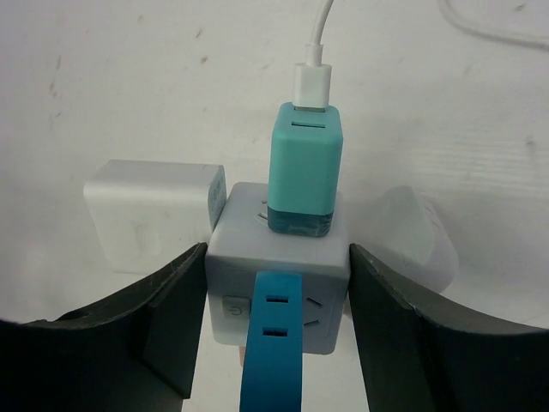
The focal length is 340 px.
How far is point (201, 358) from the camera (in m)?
0.333
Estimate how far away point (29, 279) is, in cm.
49.4
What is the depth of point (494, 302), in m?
0.211
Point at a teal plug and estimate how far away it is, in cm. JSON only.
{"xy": [307, 136], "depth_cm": 11.8}
